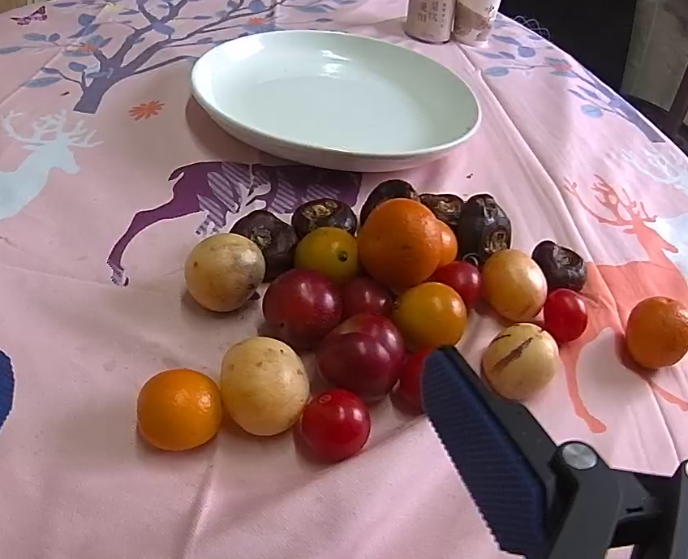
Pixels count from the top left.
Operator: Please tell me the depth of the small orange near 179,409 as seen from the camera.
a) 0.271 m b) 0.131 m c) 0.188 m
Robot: c)
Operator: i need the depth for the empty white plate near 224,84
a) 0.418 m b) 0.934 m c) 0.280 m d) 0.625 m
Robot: a)
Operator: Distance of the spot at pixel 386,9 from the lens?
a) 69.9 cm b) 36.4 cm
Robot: a)
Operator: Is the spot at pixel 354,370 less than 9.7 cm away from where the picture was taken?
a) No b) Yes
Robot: a)
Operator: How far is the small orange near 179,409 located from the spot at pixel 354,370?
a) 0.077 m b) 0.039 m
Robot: a)
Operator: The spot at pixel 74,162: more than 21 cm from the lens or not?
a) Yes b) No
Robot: a)
